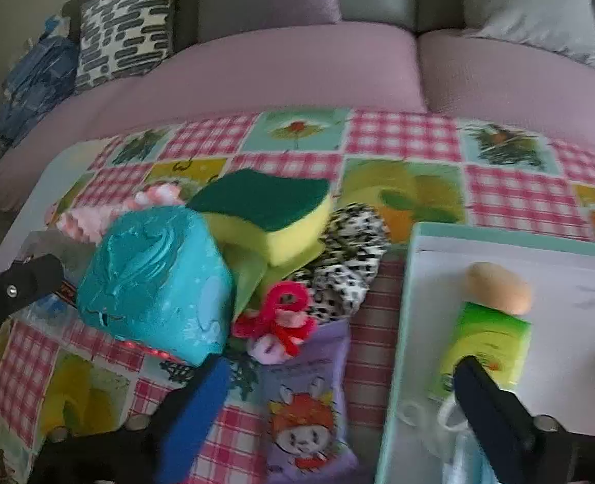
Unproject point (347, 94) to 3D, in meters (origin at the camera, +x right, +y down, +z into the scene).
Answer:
(0.066, -0.213, 0.417)

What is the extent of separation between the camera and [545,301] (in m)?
0.174

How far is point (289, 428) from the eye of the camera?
156mm

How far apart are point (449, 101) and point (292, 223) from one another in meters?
0.369

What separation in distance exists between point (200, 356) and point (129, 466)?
5.09 inches

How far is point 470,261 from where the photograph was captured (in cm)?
20.9

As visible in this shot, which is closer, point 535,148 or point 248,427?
point 248,427

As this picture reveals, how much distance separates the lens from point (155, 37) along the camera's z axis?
79.2 cm

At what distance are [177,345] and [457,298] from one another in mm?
181

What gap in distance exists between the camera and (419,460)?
0.139 meters

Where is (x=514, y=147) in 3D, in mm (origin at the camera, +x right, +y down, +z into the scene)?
(238, -113, 284)

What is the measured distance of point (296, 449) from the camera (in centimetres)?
14.7

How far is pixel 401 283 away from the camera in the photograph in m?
0.217

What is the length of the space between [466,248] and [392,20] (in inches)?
32.21

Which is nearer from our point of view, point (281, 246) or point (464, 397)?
point (464, 397)

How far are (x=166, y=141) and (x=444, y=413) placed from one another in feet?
1.469

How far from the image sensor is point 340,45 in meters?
0.547

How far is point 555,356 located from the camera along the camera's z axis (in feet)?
0.489

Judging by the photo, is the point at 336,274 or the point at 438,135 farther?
the point at 438,135

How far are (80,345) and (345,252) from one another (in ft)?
0.847

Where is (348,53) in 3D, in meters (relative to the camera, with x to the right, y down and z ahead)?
(0.084, -0.355, 0.514)

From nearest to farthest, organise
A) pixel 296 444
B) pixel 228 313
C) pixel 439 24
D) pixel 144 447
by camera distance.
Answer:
pixel 144 447, pixel 296 444, pixel 228 313, pixel 439 24

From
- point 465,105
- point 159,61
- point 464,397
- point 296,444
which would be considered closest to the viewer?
point 464,397
